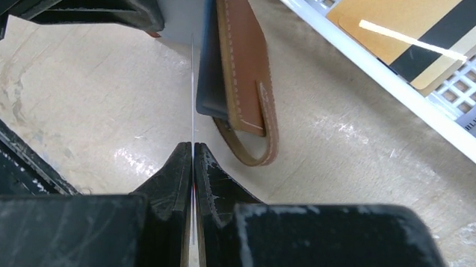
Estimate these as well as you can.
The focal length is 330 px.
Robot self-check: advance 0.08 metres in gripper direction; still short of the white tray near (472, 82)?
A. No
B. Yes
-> A. No
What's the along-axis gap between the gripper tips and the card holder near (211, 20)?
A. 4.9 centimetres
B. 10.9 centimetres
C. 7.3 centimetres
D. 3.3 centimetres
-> D. 3.3 centimetres
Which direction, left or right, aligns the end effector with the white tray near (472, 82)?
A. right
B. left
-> A. right
